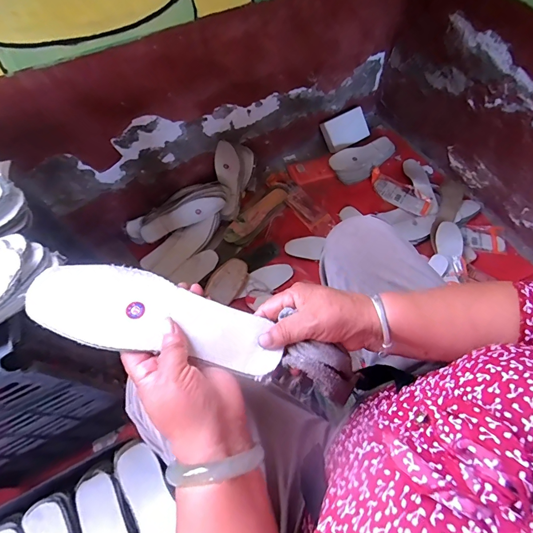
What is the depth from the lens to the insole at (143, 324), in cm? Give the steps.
Edge pixels: (24, 302), (283, 351)
Physical span across the line of sight: about 24.1 cm
Span in pixels = sqrt((283 - 24)^2 + (351 - 302)^2) = 264 px
Focal length: about 350 px
Depth = focal length * physical span / span in pixels = 350 * 24.1 / 264 = 32.0 cm
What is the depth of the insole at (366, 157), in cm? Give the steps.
Edge pixels: (334, 171), (395, 147)
Physical span across the line of sight: about 21.5 cm
Span in pixels = sqrt((395 - 334)^2 + (171 - 147)^2) = 66 px
Depth = focal length * physical span / span in pixels = 350 * 21.5 / 66 = 114.0 cm
